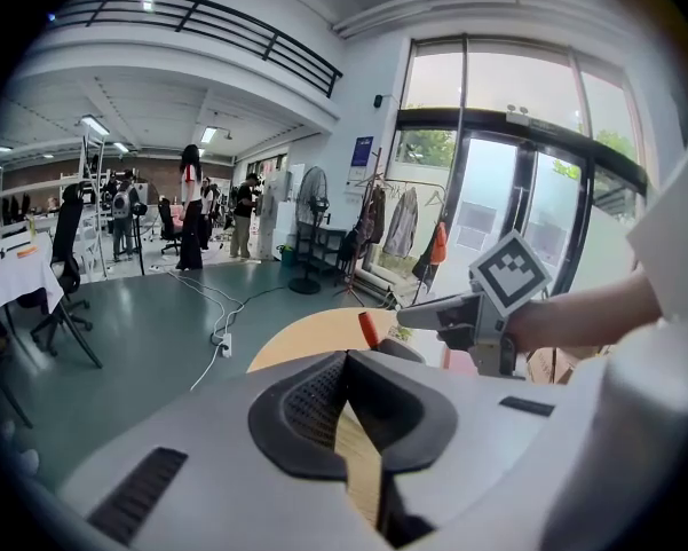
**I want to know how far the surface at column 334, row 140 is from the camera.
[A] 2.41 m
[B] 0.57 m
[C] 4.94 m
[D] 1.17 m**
[A] 2.41 m

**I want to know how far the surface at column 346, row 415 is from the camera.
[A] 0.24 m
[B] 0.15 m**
[A] 0.24 m

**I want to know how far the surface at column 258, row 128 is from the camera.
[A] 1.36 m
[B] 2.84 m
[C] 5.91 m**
[B] 2.84 m

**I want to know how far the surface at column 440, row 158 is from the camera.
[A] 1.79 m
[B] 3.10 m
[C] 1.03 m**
[A] 1.79 m

